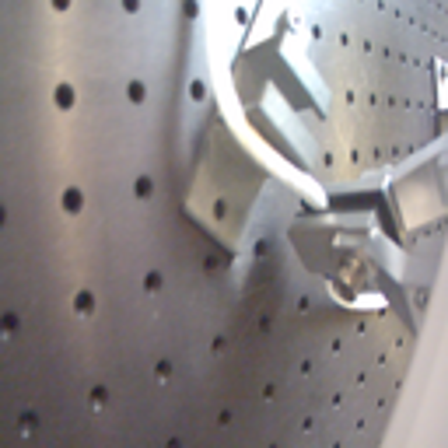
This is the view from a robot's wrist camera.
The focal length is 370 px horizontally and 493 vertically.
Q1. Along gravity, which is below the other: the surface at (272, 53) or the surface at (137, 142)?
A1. the surface at (137, 142)

